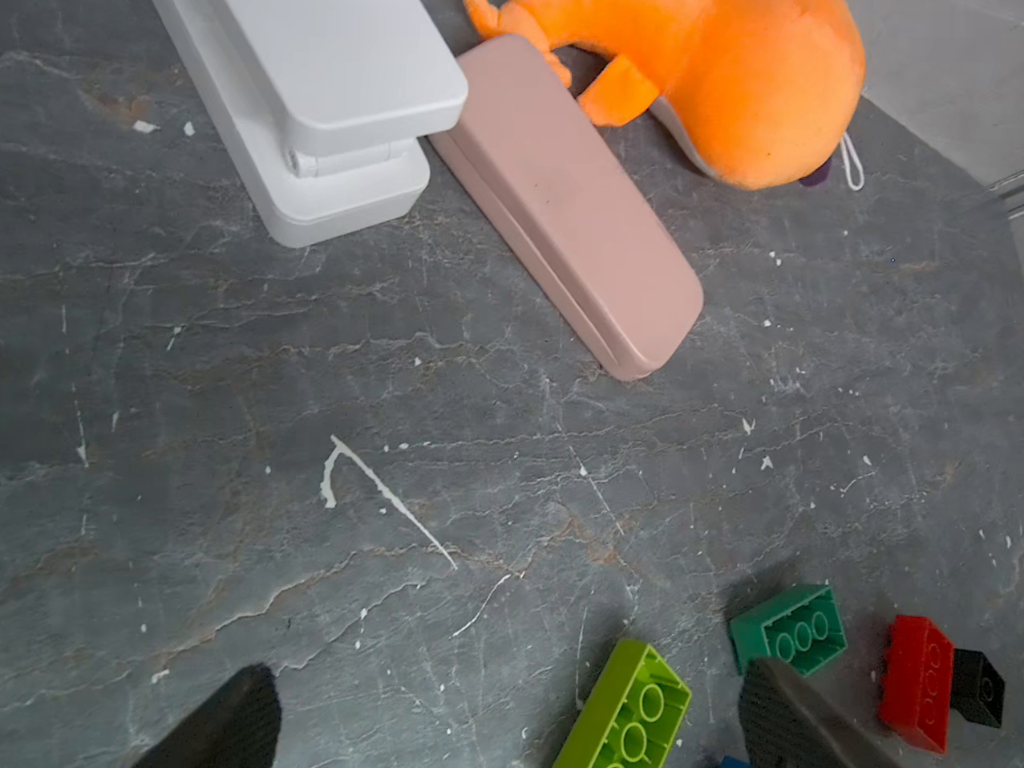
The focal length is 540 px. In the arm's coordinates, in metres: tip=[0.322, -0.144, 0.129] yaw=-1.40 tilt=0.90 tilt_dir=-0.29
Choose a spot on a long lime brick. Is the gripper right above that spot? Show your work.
Long lime brick: at (623, 735)
Spot straight below the gripper: (355, 639)
Offset right in the picture: about 0.103 m
Offset up in the picture: about -0.037 m
Picture right, in the arm's axes = (cos(yaw), sin(yaw)) = (cos(-1.40), sin(-1.40)) = (0.170, -0.985)
Picture up, in the arm's axes = (-sin(yaw), cos(yaw)) = (0.985, 0.170)
Move = offset right * picture right + offset up * picture up = 0.103 * (0.170, -0.985) + (-0.037) * (0.985, 0.170) = (-0.019, -0.108) m
New position = tip + move = (0.322, -0.144) + (-0.019, -0.108) = (0.303, -0.252) m
Distance to move = sqrt((-0.019)^2 + (-0.108)^2) = 0.110 m
Lined up (within 0.02 m)? 0.110 >= 0.02, so no
